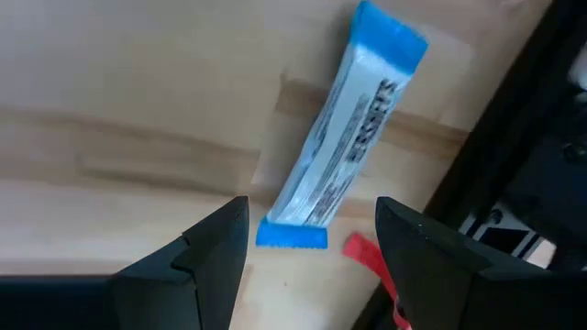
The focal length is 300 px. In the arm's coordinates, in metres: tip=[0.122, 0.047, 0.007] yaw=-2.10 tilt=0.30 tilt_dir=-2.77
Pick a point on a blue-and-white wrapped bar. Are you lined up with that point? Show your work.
Blue-and-white wrapped bar: pixel (341, 137)
Spot straight below the gripper: (314, 200)
Gap right in the picture ≈ 0.010 m
Gap up in the picture ≈ 0.025 m
Picture right, in the arm's axes = (cos(yaw), sin(yaw)) = (cos(-2.10), sin(-2.10)) = (-0.505, -0.863)
Picture up, in the arm's axes = (-sin(yaw), cos(yaw)) = (0.863, -0.505)
Move = gap right × picture right + gap up × picture up = 0.010 × (-0.505, -0.863) + 0.025 × (0.863, -0.505) = (0.017, -0.021) m
Target = tip + move = (0.122, 0.047) + (0.017, -0.021) = (0.139, 0.026) m
Length of the move = √(0.017² + (-0.021)²) = 0.027 m
Lined up (within 0.02 m)? 0.027 ≥ 0.02, so no
